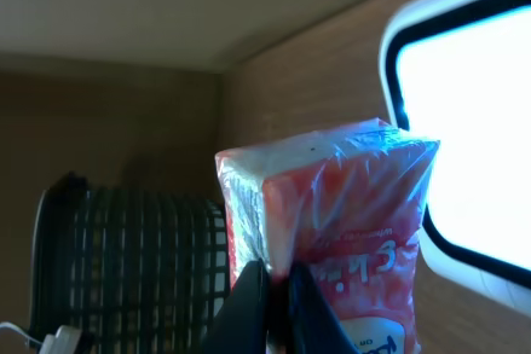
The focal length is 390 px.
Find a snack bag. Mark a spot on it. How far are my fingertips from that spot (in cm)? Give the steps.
Where the fingertips would meet: at (277, 279), depth ≈ 9.5 cm
Snack bag: at (325, 189), depth ≈ 8.6 cm
Forward = object depth - fingertip depth = 8.6 - 9.5 = -0.9 cm
Right of the fingertips ≈ 1.1 cm
Down from the fingertips ≈ -2.3 cm
Total distance = sqrt(forward^2 + right^2 + down^2) = sqrt((-0.9)^2 + 1.1^2 + (-2.3)^2) = 2.7 cm
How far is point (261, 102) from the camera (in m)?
0.573
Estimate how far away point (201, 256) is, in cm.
53.3
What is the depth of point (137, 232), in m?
0.503
